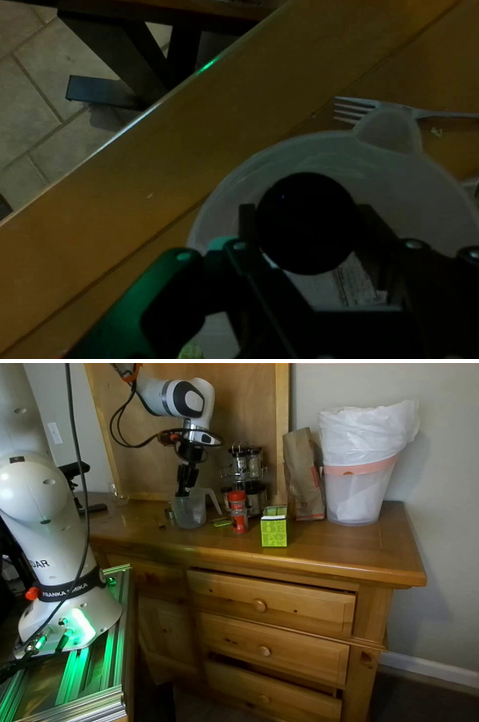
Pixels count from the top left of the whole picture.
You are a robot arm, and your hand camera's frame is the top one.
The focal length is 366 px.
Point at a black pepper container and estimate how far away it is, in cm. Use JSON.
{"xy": [305, 219], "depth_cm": 15.9}
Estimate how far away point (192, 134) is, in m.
0.291
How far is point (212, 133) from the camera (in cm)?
29.1
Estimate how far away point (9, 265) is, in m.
0.288
